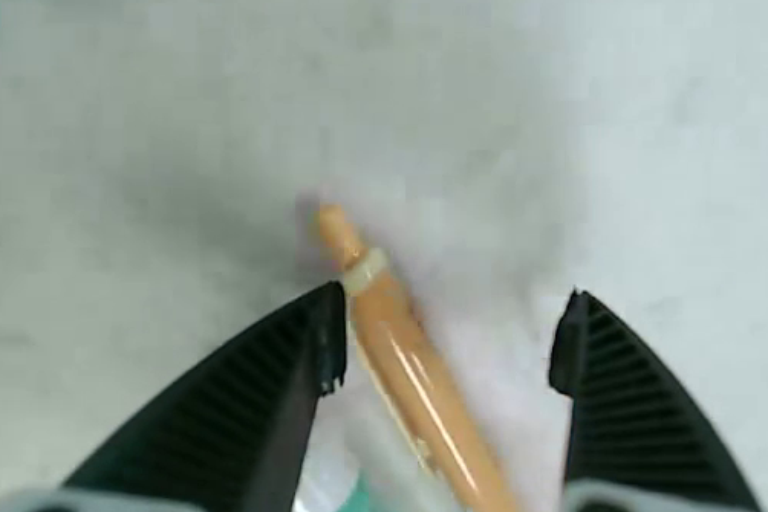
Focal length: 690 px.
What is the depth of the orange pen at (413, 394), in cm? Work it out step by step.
Physical size ≈ 1.6 cm
Opposite edges: (390, 407), (452, 374)
Apparent size = √((452 − 390)² + (407 − 374)²) = 70 px
Distance from the camera = focal length × physical size / apparent size = 690 × 1.6 / 70 = 15.8 cm
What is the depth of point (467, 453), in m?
0.159
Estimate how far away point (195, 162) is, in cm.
13.6
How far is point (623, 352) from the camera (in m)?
0.110
